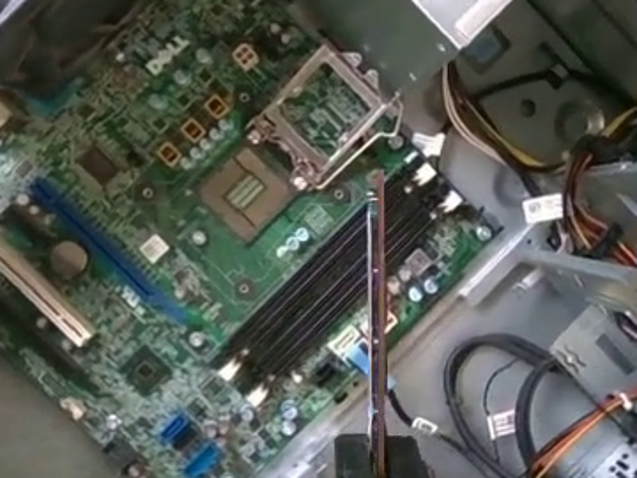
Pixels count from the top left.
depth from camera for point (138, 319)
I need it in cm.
39.3
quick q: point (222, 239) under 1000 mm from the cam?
yes
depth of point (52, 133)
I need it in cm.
38.6
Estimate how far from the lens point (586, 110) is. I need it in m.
0.406
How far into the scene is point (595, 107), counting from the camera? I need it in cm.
40.6
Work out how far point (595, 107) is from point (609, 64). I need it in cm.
3.2
